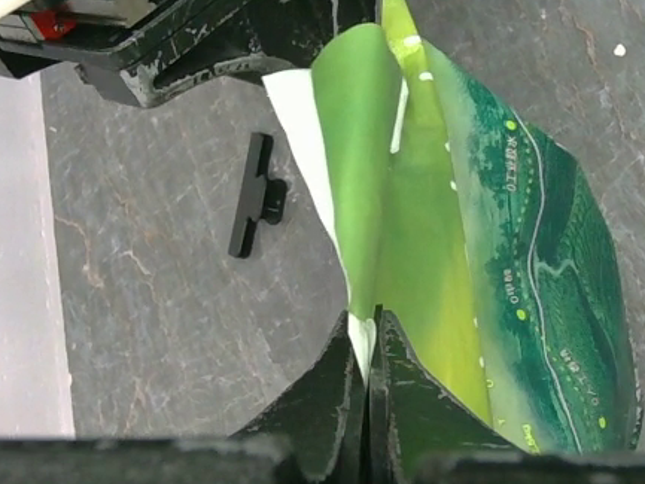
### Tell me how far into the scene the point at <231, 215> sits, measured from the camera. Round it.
roughly 54 cm

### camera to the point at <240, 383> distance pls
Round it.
roughly 52 cm

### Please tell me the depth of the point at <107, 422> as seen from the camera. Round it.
roughly 61 cm

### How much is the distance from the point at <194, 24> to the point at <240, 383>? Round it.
roughly 40 cm

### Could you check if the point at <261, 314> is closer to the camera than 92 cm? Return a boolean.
true

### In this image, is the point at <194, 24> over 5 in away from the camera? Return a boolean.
true

